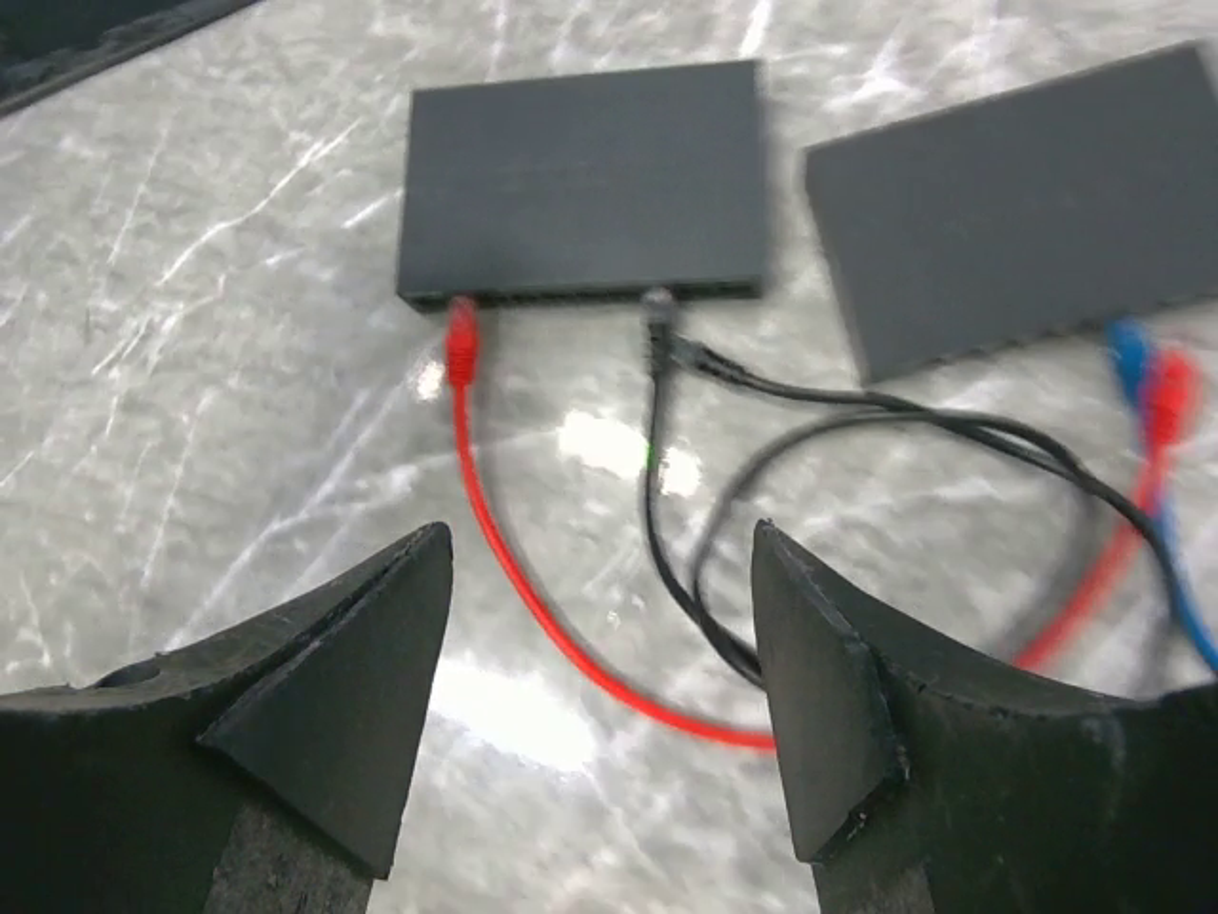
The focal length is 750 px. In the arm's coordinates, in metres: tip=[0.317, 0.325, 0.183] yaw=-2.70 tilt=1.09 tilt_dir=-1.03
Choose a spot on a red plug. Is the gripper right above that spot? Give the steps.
Red plug: pixel (463, 313)
Where the gripper would land: (686, 577)
Error right in the image ~ -0.092 m
Error up in the image ~ 0.111 m
Image right, in the arm's axes = (cos(yaw), sin(yaw)) = (cos(-2.70), sin(-2.70)) = (-0.904, -0.427)
Image up, in the arm's axes = (-sin(yaw), cos(yaw)) = (0.427, -0.904)
Move = error right * image right + error up * image up = -0.092 * (-0.904, -0.427) + 0.111 * (0.427, -0.904) = (0.131, -0.061) m
Target = tip + move = (0.317, 0.325) + (0.131, -0.061) = (0.448, 0.264) m
Distance to move = sqrt(0.131**2 + (-0.061)**2) = 0.145 m
Lined up (within 0.02 m)? 0.145 >= 0.02, so no
